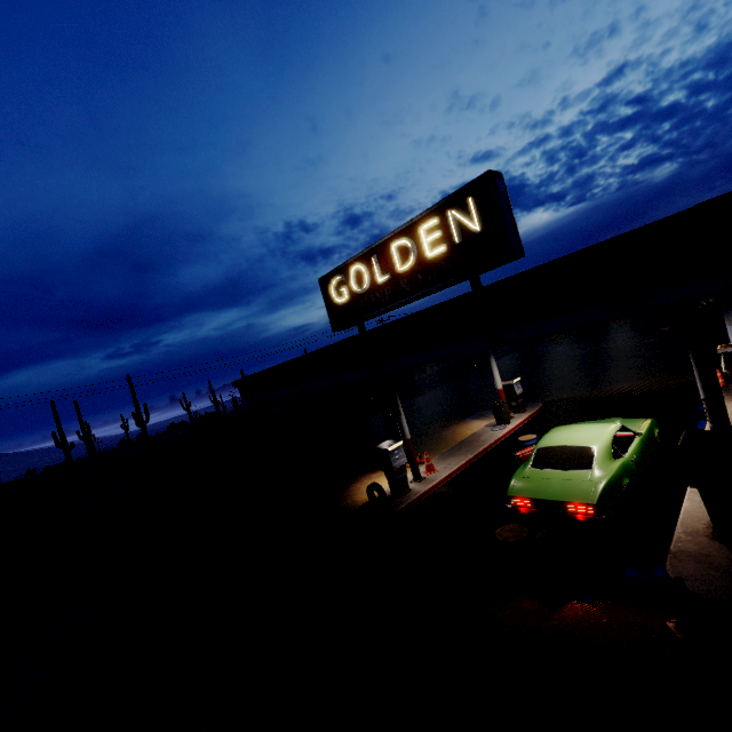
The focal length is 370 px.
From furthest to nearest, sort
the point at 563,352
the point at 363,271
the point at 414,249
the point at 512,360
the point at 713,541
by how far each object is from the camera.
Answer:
the point at 512,360 → the point at 563,352 → the point at 363,271 → the point at 414,249 → the point at 713,541

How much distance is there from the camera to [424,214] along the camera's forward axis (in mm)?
7363

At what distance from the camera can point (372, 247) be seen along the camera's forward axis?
337 inches

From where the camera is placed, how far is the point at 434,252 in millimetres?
7375

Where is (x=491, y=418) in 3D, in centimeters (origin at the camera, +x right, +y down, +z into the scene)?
(603, 251, 1762)

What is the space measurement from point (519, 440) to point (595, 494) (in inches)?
276

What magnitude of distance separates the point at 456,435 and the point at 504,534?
8.65 m

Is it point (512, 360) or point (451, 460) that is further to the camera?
point (512, 360)

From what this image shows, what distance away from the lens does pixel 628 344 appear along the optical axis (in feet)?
83.5

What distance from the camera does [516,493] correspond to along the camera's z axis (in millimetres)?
7398

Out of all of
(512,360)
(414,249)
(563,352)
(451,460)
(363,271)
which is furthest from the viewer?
(512,360)

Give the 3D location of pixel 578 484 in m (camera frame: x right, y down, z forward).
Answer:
(3.95, 2.20, 6.81)

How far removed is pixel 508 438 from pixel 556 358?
17363 mm

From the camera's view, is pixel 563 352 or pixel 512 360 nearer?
pixel 563 352

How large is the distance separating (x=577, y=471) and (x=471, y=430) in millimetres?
9296

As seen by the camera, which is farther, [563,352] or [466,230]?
[563,352]

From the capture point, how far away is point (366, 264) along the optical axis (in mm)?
8852

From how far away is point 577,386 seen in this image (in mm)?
18969

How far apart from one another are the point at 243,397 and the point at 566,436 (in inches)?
336

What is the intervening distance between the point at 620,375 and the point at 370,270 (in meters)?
16.3

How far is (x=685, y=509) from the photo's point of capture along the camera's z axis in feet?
21.4

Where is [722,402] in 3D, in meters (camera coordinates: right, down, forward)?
(6.00, 0.61, 6.17)

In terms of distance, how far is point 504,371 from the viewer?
2898cm
